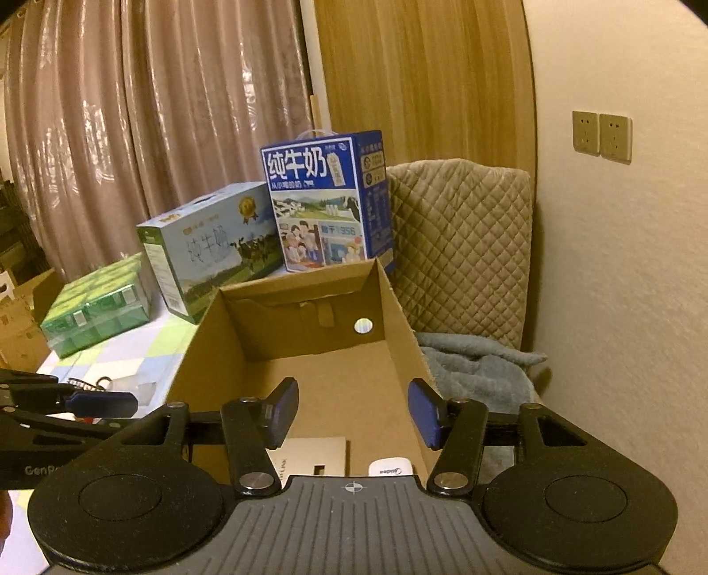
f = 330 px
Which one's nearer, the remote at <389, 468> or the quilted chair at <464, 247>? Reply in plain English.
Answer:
In this photo, of the remote at <389, 468> and the quilted chair at <464, 247>, the one closer to the camera is the remote.
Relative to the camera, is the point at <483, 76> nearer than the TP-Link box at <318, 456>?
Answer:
No
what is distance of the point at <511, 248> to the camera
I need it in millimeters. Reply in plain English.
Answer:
From the lens, the point at <511, 248> is about 696 mm away.
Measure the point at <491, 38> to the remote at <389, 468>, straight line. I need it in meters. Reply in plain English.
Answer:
The point at <491, 38> and the remote at <389, 468> are 0.831 m apart.
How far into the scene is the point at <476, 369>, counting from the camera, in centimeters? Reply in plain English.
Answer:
From the viewpoint of this photo, the point at <476, 369> is 69.5 cm away.
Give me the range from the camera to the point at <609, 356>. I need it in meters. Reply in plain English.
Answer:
Looking through the camera, the point at <609, 356> is about 0.549 m away.
